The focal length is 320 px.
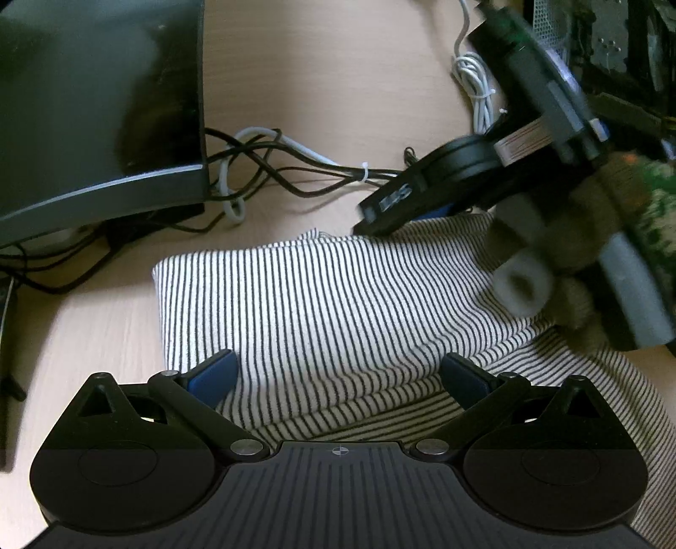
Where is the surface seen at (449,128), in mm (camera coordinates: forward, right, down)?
(408, 158, -206)

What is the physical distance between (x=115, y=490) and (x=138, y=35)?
0.527ft

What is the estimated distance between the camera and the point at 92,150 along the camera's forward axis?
10.5 centimetres

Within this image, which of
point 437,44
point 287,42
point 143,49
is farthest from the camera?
point 437,44

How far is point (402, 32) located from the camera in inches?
12.08

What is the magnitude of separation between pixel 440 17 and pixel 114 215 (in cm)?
43.0

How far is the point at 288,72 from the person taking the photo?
0.300 m

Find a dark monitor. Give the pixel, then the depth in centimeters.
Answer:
[97, 106], 9.6 centimeters

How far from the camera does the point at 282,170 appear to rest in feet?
1.116

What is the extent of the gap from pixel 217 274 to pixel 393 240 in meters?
0.104

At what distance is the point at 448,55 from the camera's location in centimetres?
34.0

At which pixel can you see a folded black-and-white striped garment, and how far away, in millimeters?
(338, 304), 159 millimeters

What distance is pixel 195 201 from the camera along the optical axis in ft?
0.436

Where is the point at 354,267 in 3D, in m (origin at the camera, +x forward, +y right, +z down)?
(0.172, 0.008, -0.001)

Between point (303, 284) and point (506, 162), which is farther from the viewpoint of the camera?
point (303, 284)

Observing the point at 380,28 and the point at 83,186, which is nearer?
the point at 83,186

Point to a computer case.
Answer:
(613,42)

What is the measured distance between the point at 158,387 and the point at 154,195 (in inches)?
3.50

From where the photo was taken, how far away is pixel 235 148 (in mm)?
255

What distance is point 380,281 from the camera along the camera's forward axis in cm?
17.1
